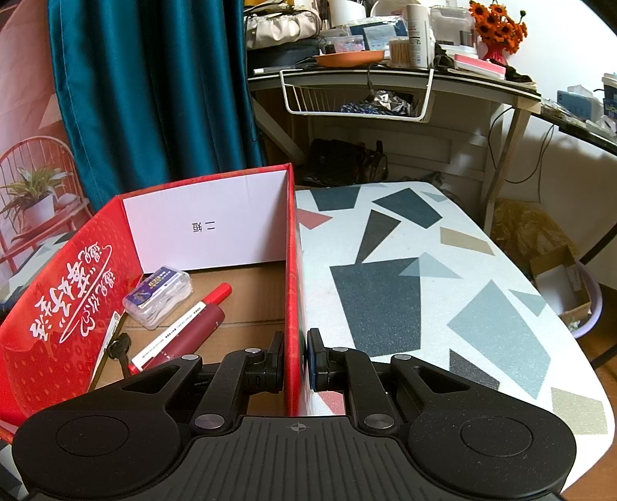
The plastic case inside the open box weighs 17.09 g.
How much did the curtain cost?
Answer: I can't tell what the curtain cost from a photo.
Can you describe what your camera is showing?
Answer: My black gripper is in front of an open box holding a few small items, on a surface with a geometric pattern, with a curtain and a cluttered desk behind.
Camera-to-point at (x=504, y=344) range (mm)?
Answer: ~236 mm
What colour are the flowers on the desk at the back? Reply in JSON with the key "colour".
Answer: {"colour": "orange"}
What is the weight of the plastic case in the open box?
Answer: The plastic case weighs 17.09 g.
